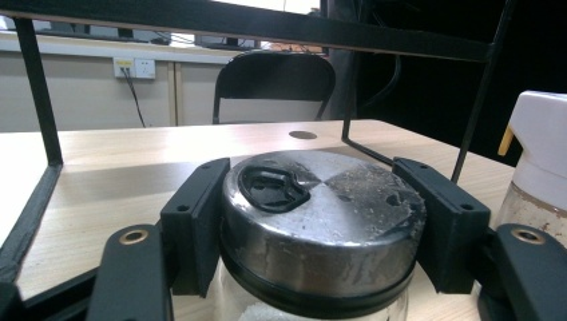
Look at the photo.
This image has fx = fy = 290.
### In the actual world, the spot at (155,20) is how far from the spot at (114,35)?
They're about 183.2 centimeters apart.

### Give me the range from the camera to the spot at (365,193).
That's 8.3 centimeters.

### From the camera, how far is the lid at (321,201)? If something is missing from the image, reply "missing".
7.8 centimeters from the camera.

